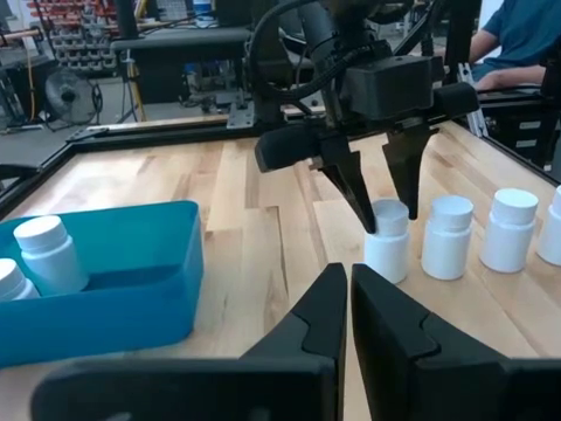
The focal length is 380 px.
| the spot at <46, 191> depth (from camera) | 60 centimeters |
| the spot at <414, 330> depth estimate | 6 centimeters |
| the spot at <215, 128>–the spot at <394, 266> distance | 53 centimeters |
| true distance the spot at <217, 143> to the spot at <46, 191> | 28 centimeters |
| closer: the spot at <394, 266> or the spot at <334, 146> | the spot at <334, 146> |
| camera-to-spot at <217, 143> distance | 72 centimeters |
